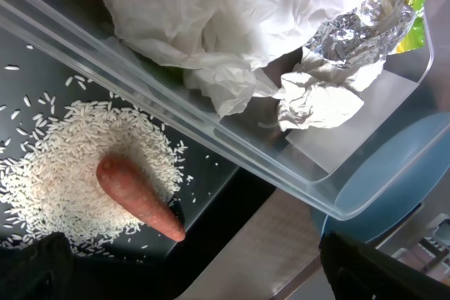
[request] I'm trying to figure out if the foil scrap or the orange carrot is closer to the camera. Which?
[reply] The foil scrap is closer.
